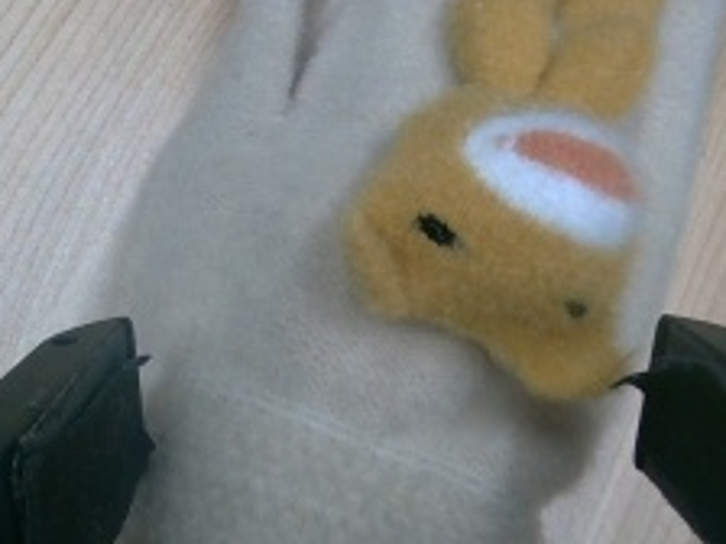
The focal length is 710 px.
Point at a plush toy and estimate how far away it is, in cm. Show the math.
Position in the image: (494, 218)
Edge pixels: (376, 168), (640, 194)
Apparent span = sqrt((640 - 376)^2 + (194 - 168)^2) = 265 px
Actual span ≈ 3.5 cm
Depth = focal length * actual span / apparent span = 710 * 3.5 / 265 = 9.4 cm
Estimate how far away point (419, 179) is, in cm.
9.1
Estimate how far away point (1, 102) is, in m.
0.149
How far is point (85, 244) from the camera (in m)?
0.143
